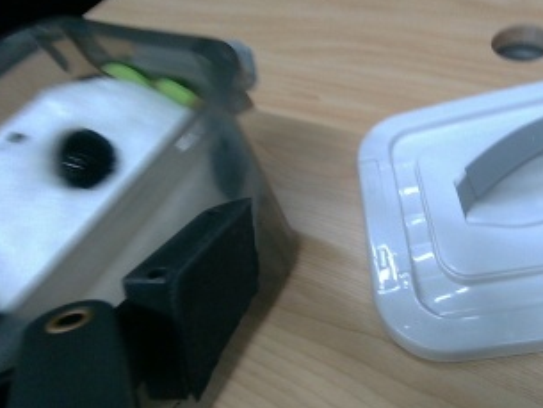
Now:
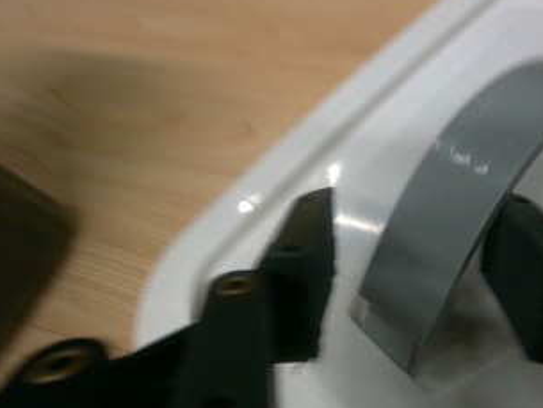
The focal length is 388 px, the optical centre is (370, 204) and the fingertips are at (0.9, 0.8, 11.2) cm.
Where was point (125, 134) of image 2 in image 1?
[319, 180]
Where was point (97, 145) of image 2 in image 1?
[298, 185]
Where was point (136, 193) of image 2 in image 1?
[334, 223]
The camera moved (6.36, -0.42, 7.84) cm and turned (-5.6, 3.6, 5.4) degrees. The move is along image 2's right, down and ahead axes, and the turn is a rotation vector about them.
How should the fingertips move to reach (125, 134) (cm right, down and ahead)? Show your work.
In image 1: (319, 180)
Lens distortion: small
Without the rotation = (319, 180) rotated by (5.6, -3.6, -5.4) degrees = (289, 147)
Disparity in x = 289 − 125 = 164 px
Pixels from centre = 289 − 370 = -81 px
Depth = (focal length × move right − pixels from centre × move ahead) ÷ disparity = (388 × 6.36 − (-81) × 7.84) ÷ 164 = (2467.68 − (-635.04)) ÷ 164 = 3102.72 ÷ 164 = 18.9 cm
Right of the camera ≈ -12.1 cm
Down from the camera ≈ -3.4 cm
Offset = (right, down, depth) − fingertips = (-12.1, -3.4, 18.9) − (0.9, 0.8, 11.2) = (-13.0, -4.2, 7.7) cm
Between the fingers? no
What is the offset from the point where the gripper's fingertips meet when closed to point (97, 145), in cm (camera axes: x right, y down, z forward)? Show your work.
In image 1: (298, 185)
Lens distortion: small
Without the rotation = (298, 185) rotated by (5.6, -3.6, -5.4) degrees = (268, 154)
Disparity in x = 268 − 97 = 171 px
Pixels from centre = 268 − 370 = -102 px
Depth = (focal length × move right − pixels from centre × move ahead) ÷ disparity = (388 × 6.36 − (-102) × 7.84) ÷ 171 = (2467.68 − (-799.68)) ÷ 171 = 3267.36 ÷ 171 = 19.1 cm
Right of the camera ≈ -13.6 cm
Down from the camera ≈ -2.9 cm
Offset = (right, down, depth) − fingertips = (-13.6, -2.9, 19.1) − (0.9, 0.8, 11.2) = (-14.5, -3.7, 7.9) cm
Between the fingers? no
